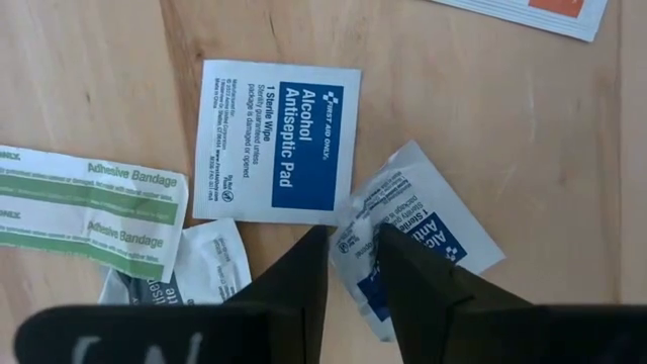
What's the alcohol pad packet at pixel (275, 148)'s width? In centimetres, please. Answer in JSON. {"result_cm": 5.0}
